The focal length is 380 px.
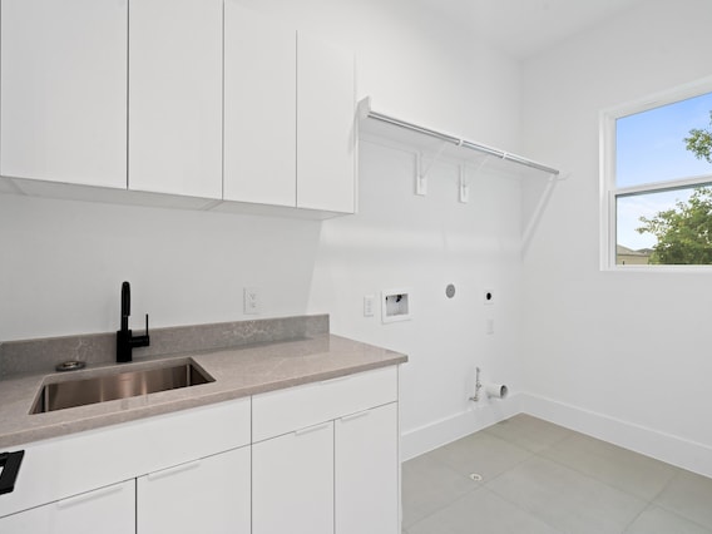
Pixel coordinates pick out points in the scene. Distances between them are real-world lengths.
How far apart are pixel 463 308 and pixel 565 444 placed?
1149mm

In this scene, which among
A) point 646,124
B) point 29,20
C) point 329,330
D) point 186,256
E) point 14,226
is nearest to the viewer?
point 29,20

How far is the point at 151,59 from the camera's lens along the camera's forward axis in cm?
130

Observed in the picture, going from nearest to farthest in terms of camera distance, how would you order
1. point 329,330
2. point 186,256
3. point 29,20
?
point 29,20 → point 186,256 → point 329,330

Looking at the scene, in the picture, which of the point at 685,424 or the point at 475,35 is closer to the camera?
the point at 685,424

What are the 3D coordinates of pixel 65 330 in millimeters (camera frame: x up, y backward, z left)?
(-241, -1451, 1105)

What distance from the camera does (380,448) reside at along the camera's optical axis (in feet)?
5.14

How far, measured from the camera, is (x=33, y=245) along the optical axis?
4.56 feet

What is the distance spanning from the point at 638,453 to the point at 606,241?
1441 millimetres

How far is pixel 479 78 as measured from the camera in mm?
2933

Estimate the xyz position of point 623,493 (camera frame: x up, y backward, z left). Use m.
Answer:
(-1.24, -2.11, -1.46)

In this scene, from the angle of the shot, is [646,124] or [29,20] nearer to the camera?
[29,20]

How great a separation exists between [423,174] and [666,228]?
1.65 meters

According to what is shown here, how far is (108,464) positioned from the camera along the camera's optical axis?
0.99m

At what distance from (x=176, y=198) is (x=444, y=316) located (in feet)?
6.24

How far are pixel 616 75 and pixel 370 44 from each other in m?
1.78

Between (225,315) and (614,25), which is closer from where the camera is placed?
(225,315)

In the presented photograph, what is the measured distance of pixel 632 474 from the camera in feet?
7.55

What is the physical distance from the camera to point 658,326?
2.51m

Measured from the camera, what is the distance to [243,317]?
185 cm

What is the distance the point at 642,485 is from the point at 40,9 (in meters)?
3.41

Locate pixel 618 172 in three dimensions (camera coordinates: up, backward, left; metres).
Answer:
(0.68, -2.78, -1.89)

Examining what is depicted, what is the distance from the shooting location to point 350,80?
179 cm
